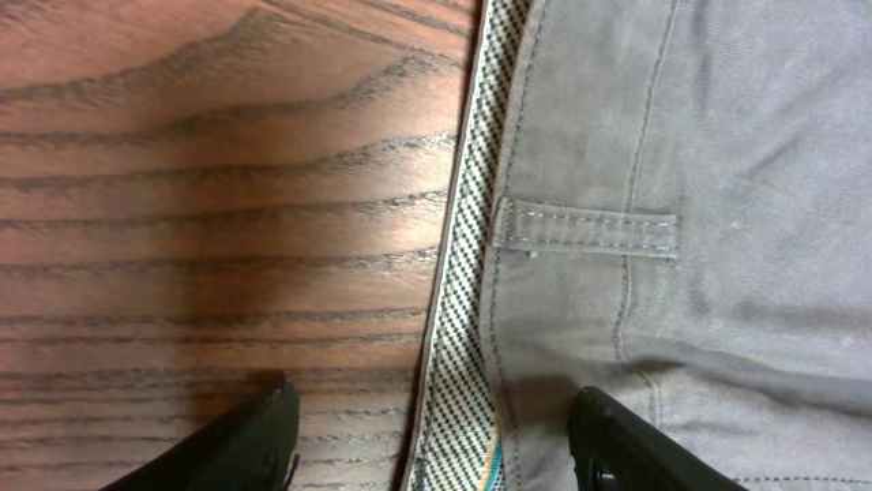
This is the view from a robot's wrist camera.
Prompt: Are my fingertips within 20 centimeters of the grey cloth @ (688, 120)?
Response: Yes

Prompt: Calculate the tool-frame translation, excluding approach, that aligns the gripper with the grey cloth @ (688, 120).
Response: Right: 6.6 centimeters / up: 5.1 centimeters

